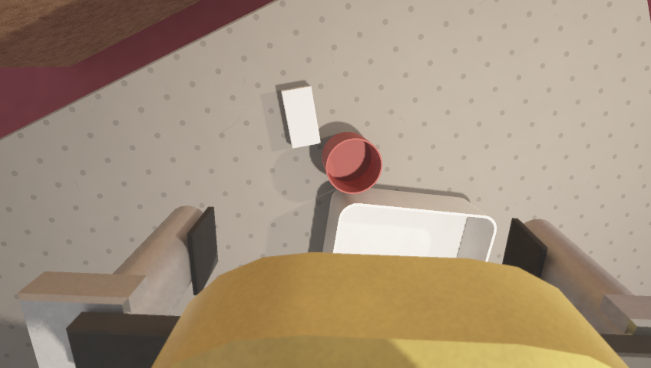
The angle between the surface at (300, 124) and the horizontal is 0°.
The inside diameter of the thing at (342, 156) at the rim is 2.3 in.
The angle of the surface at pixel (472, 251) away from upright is 0°.
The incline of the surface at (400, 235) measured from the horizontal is 0°.
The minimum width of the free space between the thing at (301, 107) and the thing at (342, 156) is 0.3 in.
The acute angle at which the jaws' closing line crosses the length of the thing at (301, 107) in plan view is 79°.
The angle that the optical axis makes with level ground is 71°.
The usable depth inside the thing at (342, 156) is 1.6 in.
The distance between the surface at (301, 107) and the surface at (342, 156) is 3.0 in.
